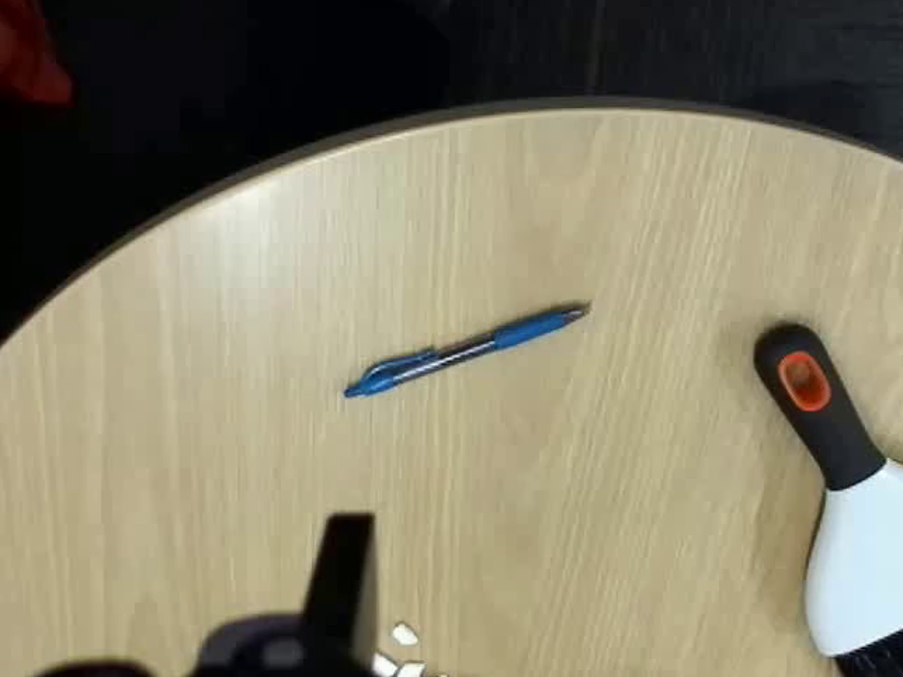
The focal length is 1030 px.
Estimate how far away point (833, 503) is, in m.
0.615
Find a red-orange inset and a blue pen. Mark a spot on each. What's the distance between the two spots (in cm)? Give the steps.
Red-orange inset: pixel (802, 375), depth ≈ 57.0 cm
Blue pen: pixel (414, 365), depth ≈ 55.9 cm
Gap in the image plane ≈ 21.4 cm
Depth gap = 57.0 - 55.9 = 1.1 cm
Total distance = √(gap in the image plane² + depth gap²) = √(21.4² + 1.1²) = 21.4 cm
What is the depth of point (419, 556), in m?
0.631
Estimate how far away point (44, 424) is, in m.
0.566
